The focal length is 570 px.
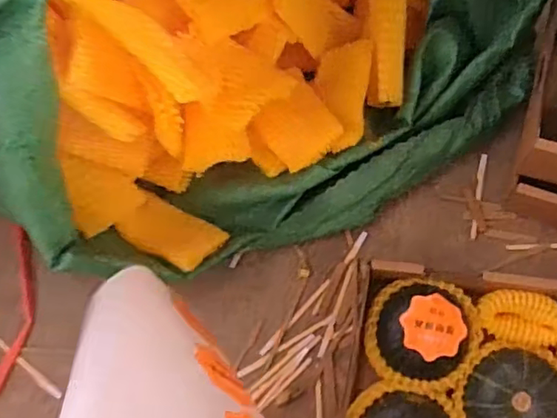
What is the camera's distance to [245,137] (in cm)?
56.5

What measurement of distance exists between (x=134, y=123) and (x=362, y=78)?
0.733 feet

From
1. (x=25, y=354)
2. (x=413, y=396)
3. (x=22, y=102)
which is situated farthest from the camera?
(x=25, y=354)

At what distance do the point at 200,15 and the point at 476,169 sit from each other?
1.077 feet

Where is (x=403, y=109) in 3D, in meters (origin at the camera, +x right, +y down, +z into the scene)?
(0.129, -0.101, 0.564)

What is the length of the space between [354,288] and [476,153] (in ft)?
0.683

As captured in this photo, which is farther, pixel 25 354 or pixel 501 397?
pixel 25 354

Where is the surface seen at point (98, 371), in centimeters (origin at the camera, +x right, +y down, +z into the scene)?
(-10.6, 10.0, 36.6)

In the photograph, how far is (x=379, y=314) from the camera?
52.7 cm

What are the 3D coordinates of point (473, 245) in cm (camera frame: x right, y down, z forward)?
(21.2, 4.0, 58.1)

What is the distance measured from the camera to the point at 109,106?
0.515 metres

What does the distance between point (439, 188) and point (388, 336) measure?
191 millimetres

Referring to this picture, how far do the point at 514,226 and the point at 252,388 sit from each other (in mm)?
324

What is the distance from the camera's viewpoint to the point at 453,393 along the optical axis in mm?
501

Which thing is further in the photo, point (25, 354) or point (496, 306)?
point (25, 354)

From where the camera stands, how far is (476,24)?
0.555 meters

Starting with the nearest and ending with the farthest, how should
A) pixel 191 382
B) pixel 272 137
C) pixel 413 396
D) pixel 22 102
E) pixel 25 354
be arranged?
pixel 191 382 < pixel 22 102 < pixel 413 396 < pixel 272 137 < pixel 25 354

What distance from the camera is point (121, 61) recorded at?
518mm

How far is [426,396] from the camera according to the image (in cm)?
50.3

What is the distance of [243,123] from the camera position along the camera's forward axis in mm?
559

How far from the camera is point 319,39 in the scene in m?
0.630

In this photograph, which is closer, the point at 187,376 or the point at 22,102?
the point at 187,376

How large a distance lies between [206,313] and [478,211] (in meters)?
0.310
